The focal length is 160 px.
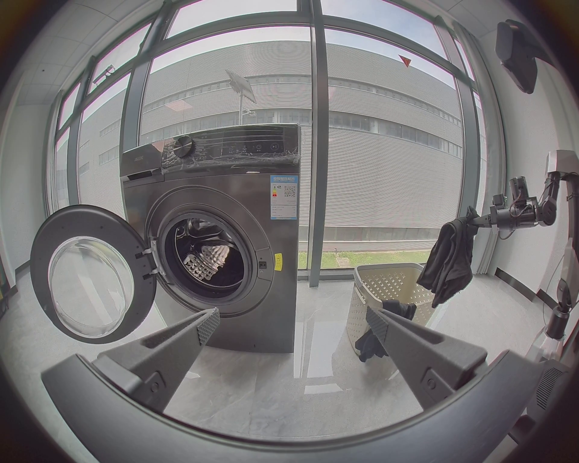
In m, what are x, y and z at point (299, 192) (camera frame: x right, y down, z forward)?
(0.025, -0.096, 0.379)

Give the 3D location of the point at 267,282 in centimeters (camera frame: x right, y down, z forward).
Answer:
(-6.7, 15.5, 45.8)

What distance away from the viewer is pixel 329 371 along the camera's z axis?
1.624 feet

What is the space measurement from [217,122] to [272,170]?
90.1cm

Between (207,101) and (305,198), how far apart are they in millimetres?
993

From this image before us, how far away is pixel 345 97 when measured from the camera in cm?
79.2

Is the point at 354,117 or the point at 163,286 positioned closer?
the point at 163,286

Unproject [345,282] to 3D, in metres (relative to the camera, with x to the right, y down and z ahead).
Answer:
(0.423, 0.385, 1.107)

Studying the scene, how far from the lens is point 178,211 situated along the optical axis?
0.395 meters

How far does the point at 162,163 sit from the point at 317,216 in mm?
791

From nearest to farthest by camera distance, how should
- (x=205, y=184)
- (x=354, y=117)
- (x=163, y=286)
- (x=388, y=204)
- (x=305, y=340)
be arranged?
(x=205, y=184)
(x=163, y=286)
(x=305, y=340)
(x=354, y=117)
(x=388, y=204)

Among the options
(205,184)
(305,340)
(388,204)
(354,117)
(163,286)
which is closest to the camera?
(205,184)

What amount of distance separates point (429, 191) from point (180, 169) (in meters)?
1.591

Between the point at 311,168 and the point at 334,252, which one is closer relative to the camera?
the point at 311,168

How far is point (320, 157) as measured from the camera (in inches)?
32.87

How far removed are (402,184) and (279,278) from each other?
112.5 centimetres

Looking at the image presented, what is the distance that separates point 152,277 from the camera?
41.4 centimetres

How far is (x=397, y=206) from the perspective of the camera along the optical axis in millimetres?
1033

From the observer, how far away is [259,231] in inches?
16.06

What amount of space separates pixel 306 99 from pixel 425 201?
1.201 metres

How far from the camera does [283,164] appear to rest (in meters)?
0.354

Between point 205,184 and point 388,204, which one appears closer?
point 205,184

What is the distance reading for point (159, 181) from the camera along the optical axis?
356 mm
